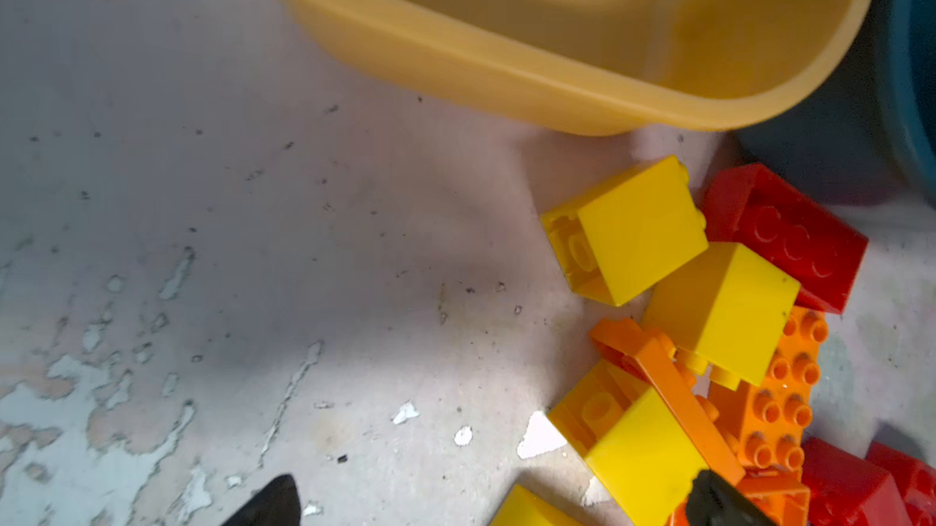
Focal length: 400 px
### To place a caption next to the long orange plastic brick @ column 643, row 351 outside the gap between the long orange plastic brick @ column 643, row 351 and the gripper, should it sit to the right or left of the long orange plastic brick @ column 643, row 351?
Right.

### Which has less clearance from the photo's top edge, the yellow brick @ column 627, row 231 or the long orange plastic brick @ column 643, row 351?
The yellow brick.

